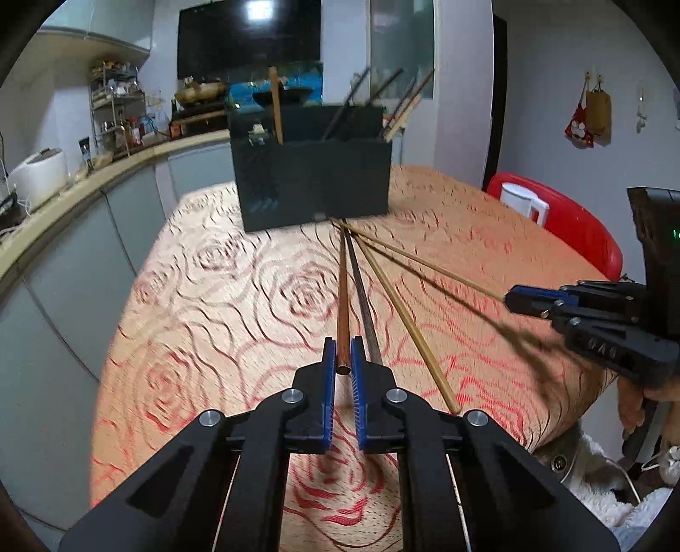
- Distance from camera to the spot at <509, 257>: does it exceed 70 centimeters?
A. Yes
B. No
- B
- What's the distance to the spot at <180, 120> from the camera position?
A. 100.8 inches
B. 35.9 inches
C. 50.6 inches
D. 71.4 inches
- B
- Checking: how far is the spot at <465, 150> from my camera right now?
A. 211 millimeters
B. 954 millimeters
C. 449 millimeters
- B
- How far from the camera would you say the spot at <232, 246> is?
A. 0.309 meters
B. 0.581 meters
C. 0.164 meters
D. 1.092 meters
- A
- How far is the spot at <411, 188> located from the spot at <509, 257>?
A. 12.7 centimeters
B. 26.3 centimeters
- B
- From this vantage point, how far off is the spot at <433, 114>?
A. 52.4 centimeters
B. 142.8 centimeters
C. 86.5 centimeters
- C
